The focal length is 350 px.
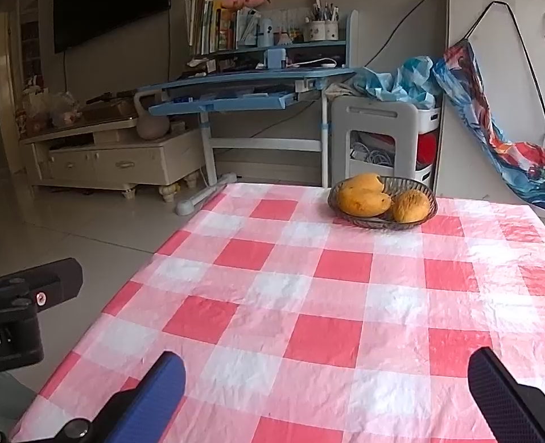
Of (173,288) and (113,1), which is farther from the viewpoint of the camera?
(113,1)

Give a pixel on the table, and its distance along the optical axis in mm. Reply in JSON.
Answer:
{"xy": [326, 330], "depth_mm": 274}

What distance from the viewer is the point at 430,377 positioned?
0.215 m

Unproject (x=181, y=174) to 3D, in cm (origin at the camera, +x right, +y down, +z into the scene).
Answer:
(-44.2, -23.1, 165.4)

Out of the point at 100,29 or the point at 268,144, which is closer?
the point at 268,144

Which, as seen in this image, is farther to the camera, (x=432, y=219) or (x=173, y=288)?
(x=432, y=219)

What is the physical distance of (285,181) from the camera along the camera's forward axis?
5.611ft

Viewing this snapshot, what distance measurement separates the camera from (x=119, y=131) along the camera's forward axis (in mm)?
1650

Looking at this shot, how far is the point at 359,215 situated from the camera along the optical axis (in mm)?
423

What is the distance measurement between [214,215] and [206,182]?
125.6cm

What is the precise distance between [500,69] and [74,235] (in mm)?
1875

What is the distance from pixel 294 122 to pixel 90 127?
3.681 ft

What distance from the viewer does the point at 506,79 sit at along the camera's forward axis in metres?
0.926

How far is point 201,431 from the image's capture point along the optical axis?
0.195 metres

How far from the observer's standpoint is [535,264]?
312 millimetres

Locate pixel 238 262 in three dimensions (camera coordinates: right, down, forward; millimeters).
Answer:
(-37, 43, 375)

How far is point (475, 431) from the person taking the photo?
165 mm

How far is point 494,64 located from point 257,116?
1.060 metres
